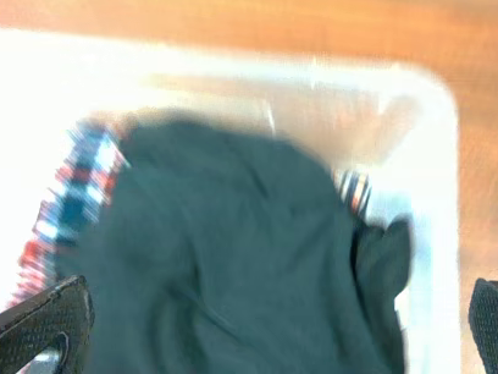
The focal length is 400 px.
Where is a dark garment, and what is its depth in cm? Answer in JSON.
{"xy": [247, 281], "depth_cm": 23.5}
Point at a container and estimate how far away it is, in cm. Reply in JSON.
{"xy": [18, 81], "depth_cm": 25.8}
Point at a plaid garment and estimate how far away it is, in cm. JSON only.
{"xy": [81, 188], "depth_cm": 26.9}
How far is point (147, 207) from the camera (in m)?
0.24
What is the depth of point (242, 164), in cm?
25.3
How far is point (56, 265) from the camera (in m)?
0.25
